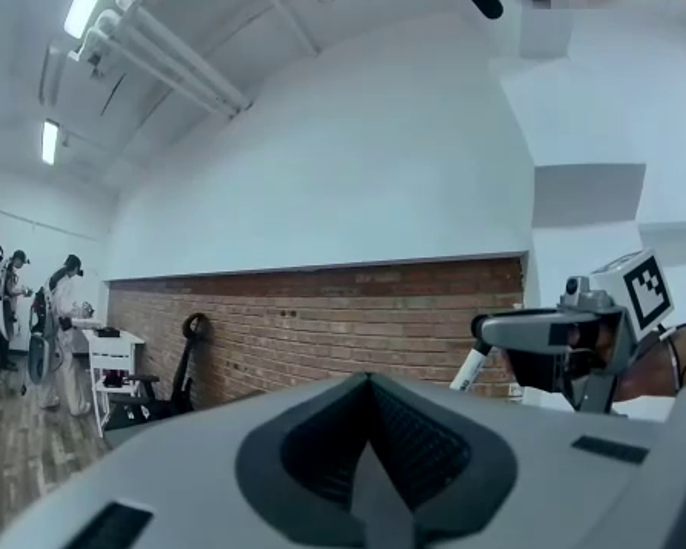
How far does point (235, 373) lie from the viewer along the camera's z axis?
1391 mm

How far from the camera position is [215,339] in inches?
59.73

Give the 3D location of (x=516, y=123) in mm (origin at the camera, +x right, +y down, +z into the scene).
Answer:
(550, -481, 534)

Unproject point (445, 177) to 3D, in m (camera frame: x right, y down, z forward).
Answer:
(0.403, -0.384, 0.811)

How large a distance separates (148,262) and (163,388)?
124.1 centimetres

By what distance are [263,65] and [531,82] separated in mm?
2025

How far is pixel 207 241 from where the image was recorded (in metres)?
1.482

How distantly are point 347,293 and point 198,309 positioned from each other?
128.3 cm

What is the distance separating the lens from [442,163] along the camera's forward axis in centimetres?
82.2

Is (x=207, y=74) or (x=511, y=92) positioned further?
(x=207, y=74)

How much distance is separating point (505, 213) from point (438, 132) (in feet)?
1.524

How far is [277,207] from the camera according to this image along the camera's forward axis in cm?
120.0

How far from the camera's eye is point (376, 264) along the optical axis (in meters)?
0.950

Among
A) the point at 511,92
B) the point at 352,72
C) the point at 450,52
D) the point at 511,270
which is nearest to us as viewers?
the point at 511,92

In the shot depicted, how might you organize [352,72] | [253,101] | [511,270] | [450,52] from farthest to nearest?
1. [253,101]
2. [352,72]
3. [450,52]
4. [511,270]

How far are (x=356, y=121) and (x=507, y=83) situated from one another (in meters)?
0.730

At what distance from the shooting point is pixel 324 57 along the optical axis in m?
1.291

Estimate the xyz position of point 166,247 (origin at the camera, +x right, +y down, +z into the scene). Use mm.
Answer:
(-1584, -216, 1822)

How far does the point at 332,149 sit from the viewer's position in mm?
1090

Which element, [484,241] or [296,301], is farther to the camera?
[296,301]

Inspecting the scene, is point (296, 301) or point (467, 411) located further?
point (296, 301)

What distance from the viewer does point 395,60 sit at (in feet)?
3.314

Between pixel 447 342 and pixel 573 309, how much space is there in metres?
0.756
